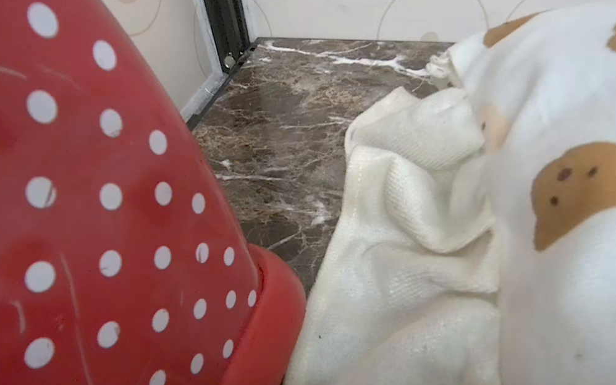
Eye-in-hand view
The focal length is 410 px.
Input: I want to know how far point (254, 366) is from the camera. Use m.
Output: Around 0.151m
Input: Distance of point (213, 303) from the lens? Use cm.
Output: Around 13.6cm
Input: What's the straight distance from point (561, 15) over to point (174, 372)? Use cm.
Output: Around 22.4cm
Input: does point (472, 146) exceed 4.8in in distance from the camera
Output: Yep
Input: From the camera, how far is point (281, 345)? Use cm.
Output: Around 16.4cm
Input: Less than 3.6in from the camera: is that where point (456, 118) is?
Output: Nope
